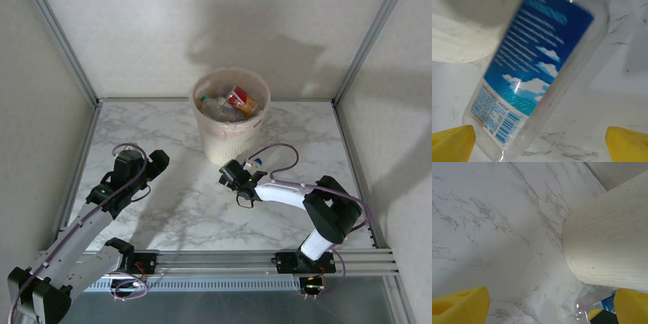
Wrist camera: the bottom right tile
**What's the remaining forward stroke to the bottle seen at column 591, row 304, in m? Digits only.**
0.166

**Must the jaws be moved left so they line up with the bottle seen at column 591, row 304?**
No.

